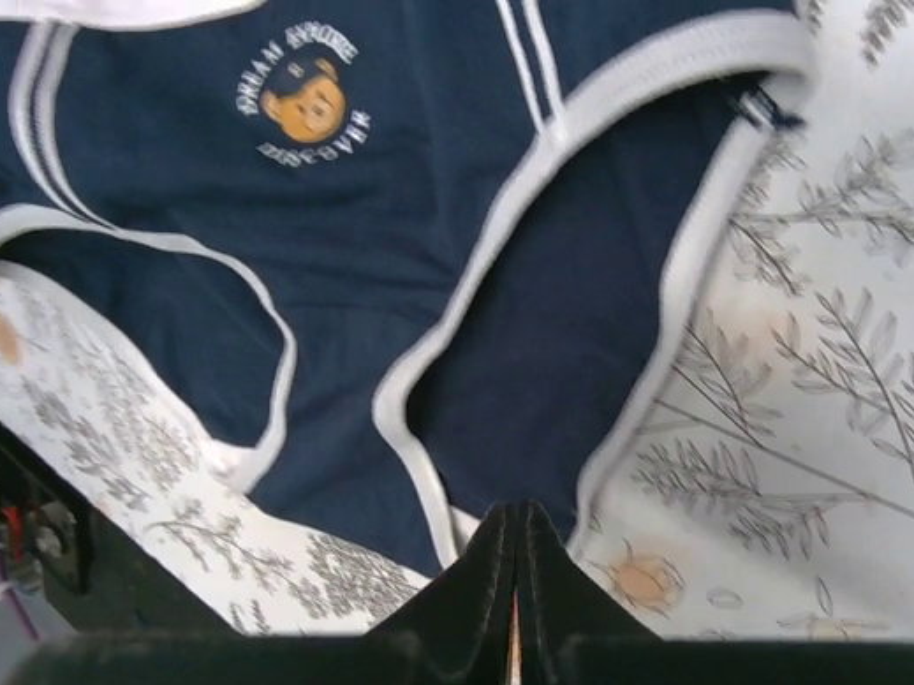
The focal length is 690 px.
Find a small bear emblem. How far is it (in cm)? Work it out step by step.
Position in the image: (309, 115)
Endpoints: (283, 129), (335, 76)
Size in pixels = √((335 - 283)² + (129 - 76)²) = 74 px
Actual size ≈ 2.1 cm
Distance = focal length · actual size / size in pixels = 690 · 2.1 / 74 = 19.6 cm
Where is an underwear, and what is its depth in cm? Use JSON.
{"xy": [400, 242], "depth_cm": 19.0}
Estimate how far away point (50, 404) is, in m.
0.352
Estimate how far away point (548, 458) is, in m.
0.188
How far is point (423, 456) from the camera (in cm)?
21.0
